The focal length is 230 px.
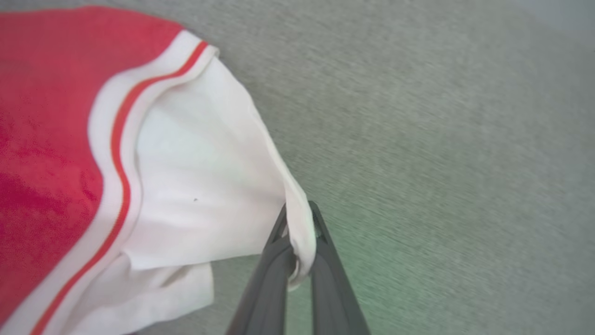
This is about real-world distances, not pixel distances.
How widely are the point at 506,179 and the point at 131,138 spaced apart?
0.201 metres

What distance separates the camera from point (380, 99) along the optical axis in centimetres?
12.7

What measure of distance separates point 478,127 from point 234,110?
137mm

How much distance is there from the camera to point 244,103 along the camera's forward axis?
110mm

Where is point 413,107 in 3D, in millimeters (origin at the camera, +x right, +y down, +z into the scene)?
(65, -34, 128)

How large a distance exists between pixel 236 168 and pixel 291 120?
0.126ft

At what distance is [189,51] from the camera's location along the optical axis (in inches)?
4.35

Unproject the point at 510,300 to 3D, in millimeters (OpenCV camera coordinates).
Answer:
(125, 77, 130)

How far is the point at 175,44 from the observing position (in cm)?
11.1

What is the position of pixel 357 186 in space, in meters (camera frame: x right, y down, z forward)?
(0.032, 0.010, 0.125)

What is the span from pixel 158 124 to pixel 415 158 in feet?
0.434

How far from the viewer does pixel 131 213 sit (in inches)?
4.04

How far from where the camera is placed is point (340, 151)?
0.124 m

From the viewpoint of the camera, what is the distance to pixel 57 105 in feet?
0.336

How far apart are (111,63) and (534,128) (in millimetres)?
236

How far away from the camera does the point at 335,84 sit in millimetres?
125

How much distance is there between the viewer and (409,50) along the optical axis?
0.129 m

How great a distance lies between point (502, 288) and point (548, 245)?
4.0 centimetres
